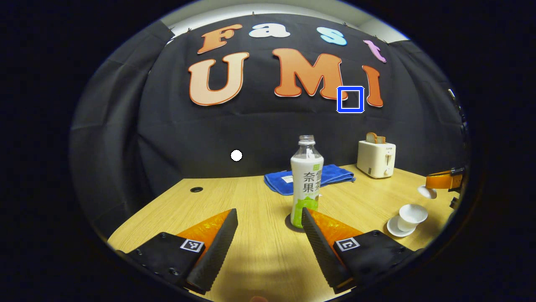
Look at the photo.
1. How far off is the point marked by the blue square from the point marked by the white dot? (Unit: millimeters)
Roughly 650 millimeters.
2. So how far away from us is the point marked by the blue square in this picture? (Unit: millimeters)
Roughly 533 millimeters.
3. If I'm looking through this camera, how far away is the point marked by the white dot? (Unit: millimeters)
Roughly 579 millimeters.
